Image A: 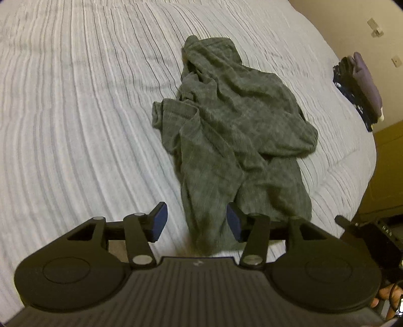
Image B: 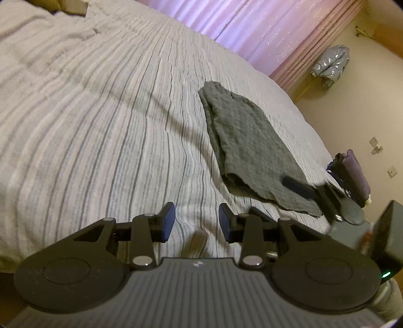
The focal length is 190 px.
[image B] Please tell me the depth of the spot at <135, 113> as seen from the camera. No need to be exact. 22 centimeters
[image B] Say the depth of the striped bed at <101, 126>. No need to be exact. 17 centimeters
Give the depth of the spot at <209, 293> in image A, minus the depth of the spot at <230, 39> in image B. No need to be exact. -167 centimeters
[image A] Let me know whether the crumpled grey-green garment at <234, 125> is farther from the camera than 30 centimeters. nope
